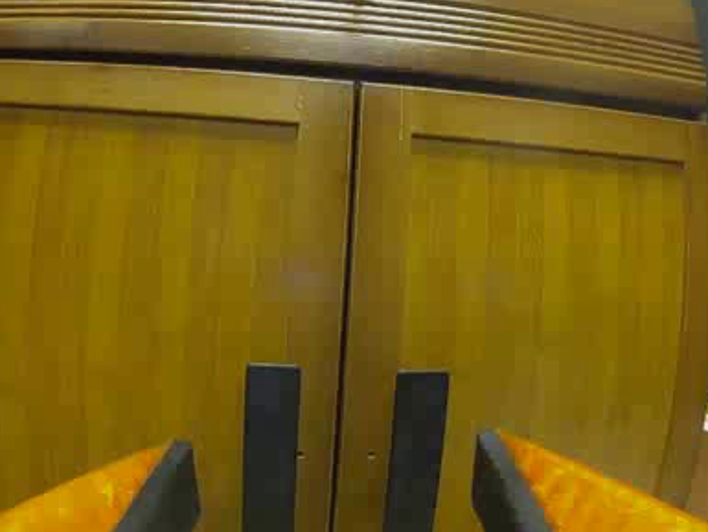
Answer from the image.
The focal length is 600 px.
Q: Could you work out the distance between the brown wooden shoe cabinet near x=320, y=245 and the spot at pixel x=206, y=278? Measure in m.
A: approximately 0.075 m
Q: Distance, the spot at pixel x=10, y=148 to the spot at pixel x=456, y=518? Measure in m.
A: approximately 0.418 m
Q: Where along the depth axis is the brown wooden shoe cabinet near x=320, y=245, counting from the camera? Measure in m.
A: approximately 0.365 m
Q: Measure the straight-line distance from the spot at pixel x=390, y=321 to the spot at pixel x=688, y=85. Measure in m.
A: approximately 0.303 m
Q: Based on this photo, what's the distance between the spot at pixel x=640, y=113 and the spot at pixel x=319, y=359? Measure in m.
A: approximately 0.307 m
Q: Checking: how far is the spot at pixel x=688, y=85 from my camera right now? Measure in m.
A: approximately 0.382 m
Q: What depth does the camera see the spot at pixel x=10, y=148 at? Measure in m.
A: approximately 0.330 m
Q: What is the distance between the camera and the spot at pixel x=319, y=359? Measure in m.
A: approximately 0.367 m
